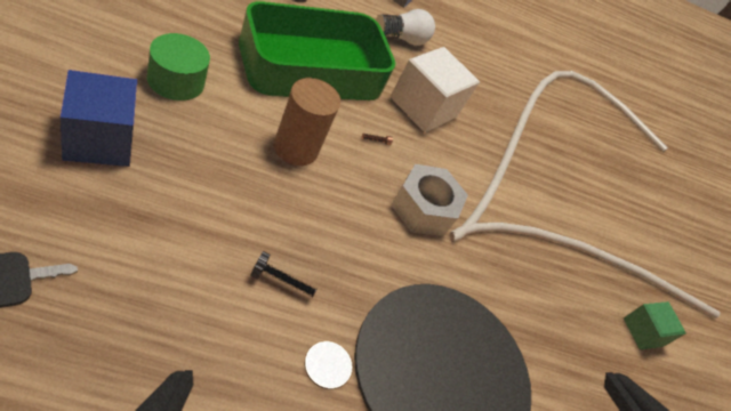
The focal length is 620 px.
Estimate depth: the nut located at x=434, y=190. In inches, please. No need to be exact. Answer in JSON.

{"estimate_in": 16}

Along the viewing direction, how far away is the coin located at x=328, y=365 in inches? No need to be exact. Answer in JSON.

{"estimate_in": 12}

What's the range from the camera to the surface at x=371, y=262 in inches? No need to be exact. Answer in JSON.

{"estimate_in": 14}

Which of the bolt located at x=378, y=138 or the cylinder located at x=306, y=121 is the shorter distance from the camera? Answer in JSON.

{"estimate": "cylinder"}

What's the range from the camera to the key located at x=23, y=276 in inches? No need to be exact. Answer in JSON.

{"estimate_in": 11}

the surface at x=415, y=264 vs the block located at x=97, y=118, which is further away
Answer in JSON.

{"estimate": "surface at x=415, y=264"}

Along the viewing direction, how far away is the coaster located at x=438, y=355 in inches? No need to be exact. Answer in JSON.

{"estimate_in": 13}

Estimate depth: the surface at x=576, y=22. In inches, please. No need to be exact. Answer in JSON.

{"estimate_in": 24}

